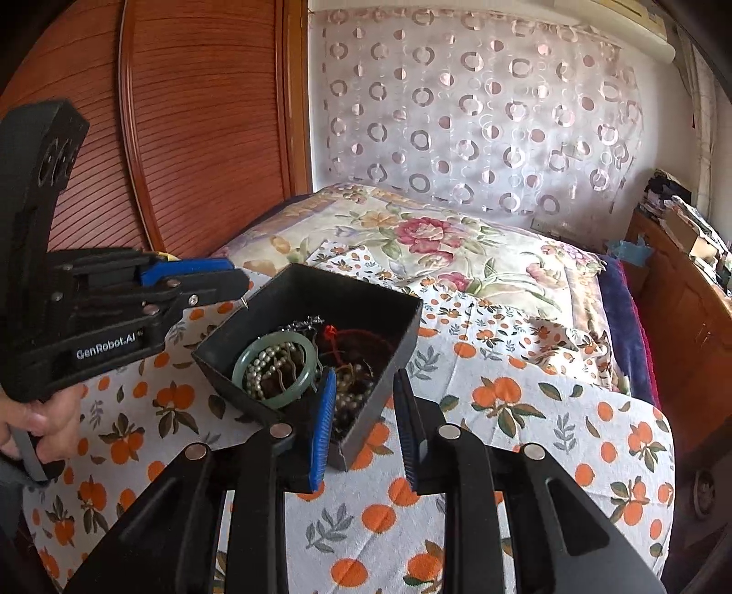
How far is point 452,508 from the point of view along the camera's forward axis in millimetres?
54

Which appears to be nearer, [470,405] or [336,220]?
[470,405]

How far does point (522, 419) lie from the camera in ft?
0.61

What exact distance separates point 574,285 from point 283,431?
1.04 m

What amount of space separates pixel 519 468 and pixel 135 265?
20.2 centimetres

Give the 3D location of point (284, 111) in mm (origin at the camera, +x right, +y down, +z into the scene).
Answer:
(-353, -871, 986)

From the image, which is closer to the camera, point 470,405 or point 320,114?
point 470,405

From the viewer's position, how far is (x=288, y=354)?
0.21m

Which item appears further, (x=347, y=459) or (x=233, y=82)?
(x=233, y=82)

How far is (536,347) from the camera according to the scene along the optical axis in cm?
56.5

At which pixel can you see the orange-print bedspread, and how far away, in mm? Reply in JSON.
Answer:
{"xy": [526, 402], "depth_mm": 197}

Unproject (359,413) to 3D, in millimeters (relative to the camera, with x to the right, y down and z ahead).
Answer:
(-3, 55, 141)

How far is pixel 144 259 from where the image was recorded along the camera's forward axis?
12.8cm

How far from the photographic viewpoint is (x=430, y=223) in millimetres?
1090

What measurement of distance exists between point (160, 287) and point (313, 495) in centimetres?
15.1

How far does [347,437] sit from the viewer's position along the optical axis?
0.13m

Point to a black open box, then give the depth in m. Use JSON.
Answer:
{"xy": [298, 286], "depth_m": 0.257}

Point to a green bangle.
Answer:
(275, 366)

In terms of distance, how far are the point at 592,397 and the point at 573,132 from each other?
6.124 ft

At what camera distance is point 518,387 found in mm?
208
